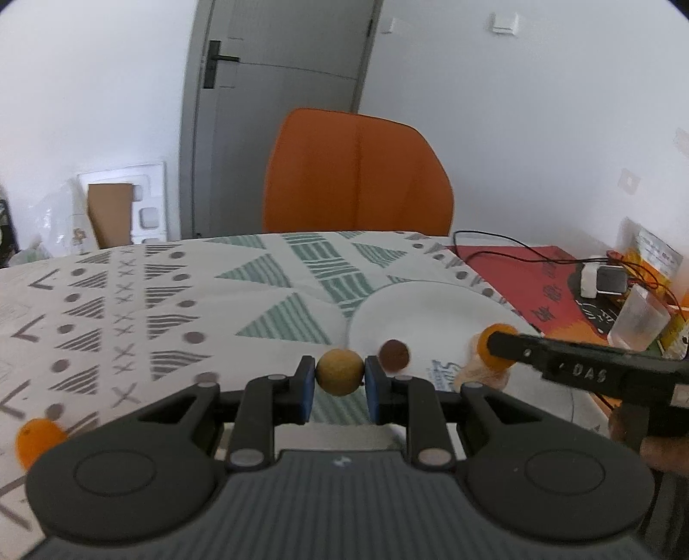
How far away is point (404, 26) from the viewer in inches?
42.68

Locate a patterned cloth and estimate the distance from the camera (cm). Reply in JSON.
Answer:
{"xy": [172, 310], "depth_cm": 26.3}

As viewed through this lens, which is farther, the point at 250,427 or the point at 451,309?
the point at 451,309

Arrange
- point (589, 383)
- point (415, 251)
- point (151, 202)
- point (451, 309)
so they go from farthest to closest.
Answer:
point (151, 202)
point (415, 251)
point (451, 309)
point (589, 383)

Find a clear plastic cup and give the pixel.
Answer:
(642, 323)

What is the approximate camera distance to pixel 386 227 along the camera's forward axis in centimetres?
76.2

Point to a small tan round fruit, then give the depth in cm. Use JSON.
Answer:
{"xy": [339, 368], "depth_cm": 13.8}

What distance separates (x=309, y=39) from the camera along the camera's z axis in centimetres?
119.1

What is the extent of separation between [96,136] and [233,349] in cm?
148.7

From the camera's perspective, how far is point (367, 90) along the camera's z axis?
1421mm

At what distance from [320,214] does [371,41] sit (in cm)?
130.6

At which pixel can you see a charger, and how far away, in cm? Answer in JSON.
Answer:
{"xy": [603, 280], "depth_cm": 46.1}

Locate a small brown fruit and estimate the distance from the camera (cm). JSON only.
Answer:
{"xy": [394, 356], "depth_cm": 24.6}

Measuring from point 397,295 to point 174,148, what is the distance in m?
1.425

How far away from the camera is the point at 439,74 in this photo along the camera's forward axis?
3.286 ft

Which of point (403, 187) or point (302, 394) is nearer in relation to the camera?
point (302, 394)

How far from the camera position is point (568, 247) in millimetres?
706

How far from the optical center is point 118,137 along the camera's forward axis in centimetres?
107.6

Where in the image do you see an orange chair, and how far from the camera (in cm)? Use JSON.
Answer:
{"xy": [358, 172], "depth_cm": 70.8}

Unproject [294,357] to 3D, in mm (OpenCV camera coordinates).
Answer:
(-39, 56, 252)

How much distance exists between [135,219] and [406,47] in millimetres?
1502

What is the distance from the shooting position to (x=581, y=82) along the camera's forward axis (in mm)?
541

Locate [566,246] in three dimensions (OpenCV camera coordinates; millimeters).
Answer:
(607, -114, 712)
